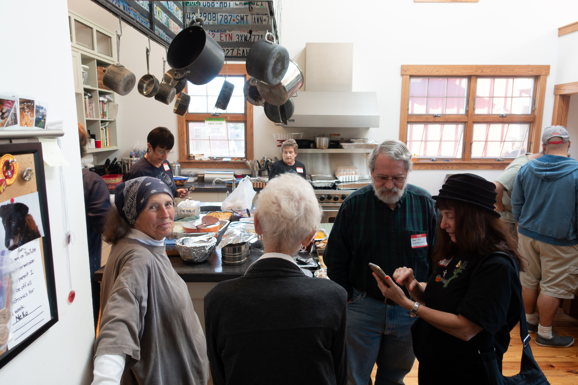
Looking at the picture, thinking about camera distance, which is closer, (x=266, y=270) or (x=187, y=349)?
(x=266, y=270)

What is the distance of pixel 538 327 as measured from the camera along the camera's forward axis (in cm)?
288

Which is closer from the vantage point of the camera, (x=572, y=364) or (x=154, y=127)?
(x=572, y=364)

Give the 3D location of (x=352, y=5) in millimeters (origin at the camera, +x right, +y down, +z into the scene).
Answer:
(916, -2687, 4805)

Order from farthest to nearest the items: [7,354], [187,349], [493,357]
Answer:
[187,349], [493,357], [7,354]

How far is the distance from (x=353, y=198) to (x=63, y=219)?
1300 mm

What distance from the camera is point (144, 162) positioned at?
9.45 ft

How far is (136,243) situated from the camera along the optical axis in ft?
4.43

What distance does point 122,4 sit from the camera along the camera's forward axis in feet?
6.79

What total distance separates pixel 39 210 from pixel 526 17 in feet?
20.0

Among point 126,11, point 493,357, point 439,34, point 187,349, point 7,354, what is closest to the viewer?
point 7,354

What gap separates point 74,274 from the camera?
3.77ft

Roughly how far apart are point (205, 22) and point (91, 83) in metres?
2.32

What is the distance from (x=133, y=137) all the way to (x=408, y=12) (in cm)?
445

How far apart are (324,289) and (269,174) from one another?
10.7ft

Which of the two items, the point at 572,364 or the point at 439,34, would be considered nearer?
the point at 572,364

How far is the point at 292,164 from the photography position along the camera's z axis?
415 centimetres

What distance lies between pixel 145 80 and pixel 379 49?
352cm

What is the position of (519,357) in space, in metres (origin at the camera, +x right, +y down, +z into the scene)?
(1.79, 1.29, 2.61)

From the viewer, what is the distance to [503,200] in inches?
130

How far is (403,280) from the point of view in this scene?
4.96ft

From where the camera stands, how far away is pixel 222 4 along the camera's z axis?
262 centimetres

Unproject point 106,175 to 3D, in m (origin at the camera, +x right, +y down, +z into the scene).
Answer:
(-2.43, -0.23, 4.47)
